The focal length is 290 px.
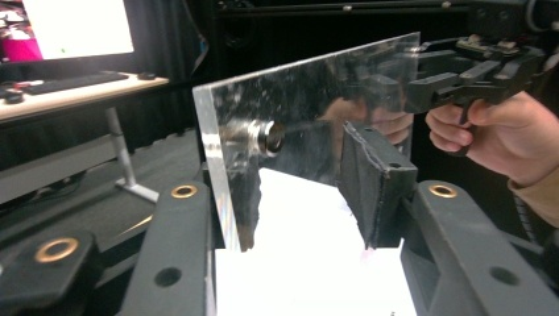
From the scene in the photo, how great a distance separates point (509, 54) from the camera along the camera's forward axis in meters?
0.23

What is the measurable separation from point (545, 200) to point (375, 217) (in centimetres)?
33.4

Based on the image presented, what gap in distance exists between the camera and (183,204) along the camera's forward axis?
0.07 m

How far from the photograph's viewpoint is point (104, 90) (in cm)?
125.8

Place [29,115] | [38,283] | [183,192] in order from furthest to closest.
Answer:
[29,115] > [183,192] > [38,283]

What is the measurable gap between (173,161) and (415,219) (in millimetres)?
2363

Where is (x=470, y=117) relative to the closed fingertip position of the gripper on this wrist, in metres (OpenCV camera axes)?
(0.158, -0.041, 0.136)

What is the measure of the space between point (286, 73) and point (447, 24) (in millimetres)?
1066

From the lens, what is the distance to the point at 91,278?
60 millimetres

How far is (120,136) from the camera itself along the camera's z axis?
1.70 m

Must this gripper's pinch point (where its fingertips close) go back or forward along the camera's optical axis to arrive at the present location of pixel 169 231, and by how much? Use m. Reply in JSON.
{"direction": "back", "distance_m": 0.047}

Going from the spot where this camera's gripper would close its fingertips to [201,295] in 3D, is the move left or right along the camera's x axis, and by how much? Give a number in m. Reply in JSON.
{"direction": "left", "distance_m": 0.024}

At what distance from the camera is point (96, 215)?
5.407ft

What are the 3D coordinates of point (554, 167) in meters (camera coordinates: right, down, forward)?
(0.270, 0.010, 0.277)

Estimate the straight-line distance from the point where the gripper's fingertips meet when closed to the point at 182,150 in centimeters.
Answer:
247.9

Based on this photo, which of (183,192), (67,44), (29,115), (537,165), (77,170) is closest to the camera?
(183,192)

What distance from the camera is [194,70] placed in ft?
4.75

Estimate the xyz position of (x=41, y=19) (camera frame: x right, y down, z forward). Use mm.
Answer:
(-1103, -646, 1321)

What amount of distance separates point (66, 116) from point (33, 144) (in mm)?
938

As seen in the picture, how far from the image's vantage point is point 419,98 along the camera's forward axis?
220 millimetres

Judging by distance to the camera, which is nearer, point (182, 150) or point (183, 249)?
point (183, 249)

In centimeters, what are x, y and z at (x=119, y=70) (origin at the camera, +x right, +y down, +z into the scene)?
(-97.2, -53.3, 173.4)

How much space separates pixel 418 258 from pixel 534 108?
26.6cm

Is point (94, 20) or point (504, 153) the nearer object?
point (504, 153)

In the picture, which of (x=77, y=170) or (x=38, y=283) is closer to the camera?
(x=38, y=283)

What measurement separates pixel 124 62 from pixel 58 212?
0.98 m

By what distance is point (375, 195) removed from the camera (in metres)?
0.08
